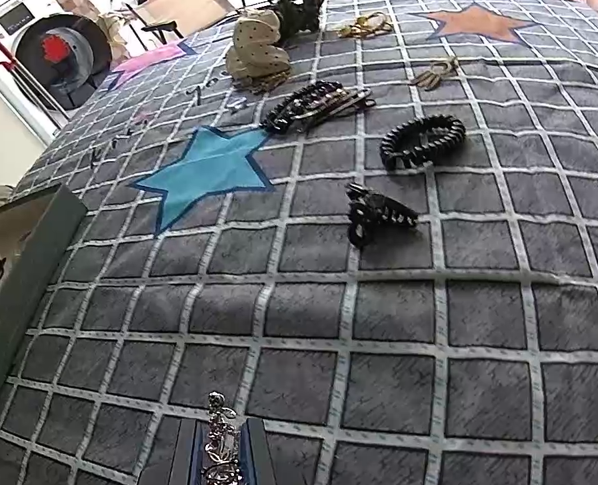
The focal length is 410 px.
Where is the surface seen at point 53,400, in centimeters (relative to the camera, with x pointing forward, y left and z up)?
(19.9, 14.5, -9.0)

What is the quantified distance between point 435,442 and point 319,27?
469 millimetres

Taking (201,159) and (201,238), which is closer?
(201,238)

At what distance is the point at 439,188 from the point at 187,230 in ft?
0.524

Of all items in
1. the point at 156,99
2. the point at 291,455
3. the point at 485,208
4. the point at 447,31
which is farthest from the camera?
the point at 156,99

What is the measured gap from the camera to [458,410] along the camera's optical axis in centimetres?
14.5

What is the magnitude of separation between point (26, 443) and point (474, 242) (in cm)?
27.6

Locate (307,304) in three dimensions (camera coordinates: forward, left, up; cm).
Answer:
(19.6, -0.4, -2.9)

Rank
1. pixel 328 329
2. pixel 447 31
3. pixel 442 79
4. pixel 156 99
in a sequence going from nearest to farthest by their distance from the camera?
pixel 328 329 → pixel 442 79 → pixel 447 31 → pixel 156 99

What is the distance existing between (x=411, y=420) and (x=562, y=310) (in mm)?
88

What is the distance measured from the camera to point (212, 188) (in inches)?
11.29

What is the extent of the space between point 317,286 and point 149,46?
2.259 metres

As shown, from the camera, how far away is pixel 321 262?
0.213 m

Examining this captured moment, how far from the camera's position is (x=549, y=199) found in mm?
201

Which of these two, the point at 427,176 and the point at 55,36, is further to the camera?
the point at 55,36

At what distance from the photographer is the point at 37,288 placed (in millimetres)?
265

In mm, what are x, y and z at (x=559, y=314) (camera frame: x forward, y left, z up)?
(159, -120, -25)

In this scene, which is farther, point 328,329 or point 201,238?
point 201,238

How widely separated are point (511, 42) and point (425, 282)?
0.308 m

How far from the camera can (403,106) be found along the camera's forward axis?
0.952 feet

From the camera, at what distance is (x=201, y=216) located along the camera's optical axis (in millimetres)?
268

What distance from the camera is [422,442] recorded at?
140 mm

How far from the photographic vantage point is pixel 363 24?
42.0cm
